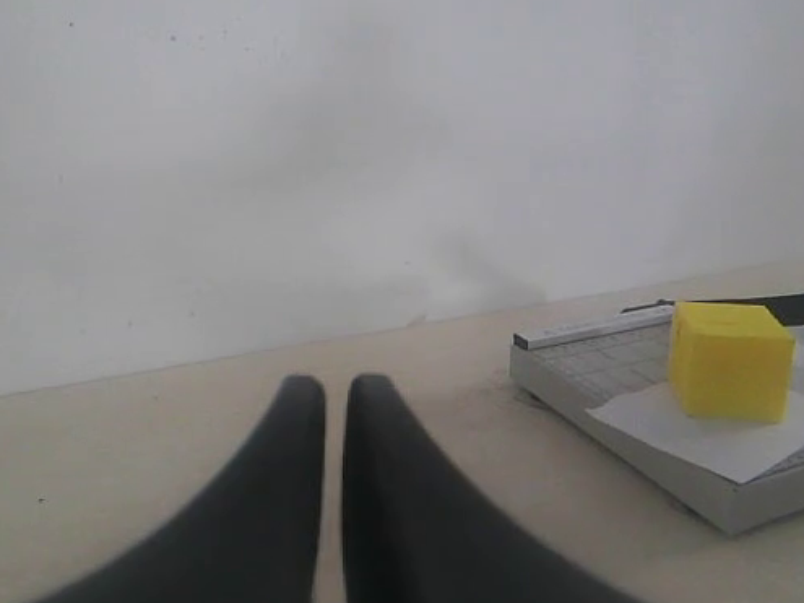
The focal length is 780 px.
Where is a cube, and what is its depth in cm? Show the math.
Location: (731, 351)
Opposite edges: (726, 417), (735, 304)
Apparent size = √((735 - 726)² + (417 - 304)²) = 113 px
Real size ≈ 8.1 cm
Distance = focal length · real size / apparent size = 780 · 8.1 / 113 = 55.9 cm
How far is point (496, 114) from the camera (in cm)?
74.3
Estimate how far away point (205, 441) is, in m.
0.583
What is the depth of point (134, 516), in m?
0.501
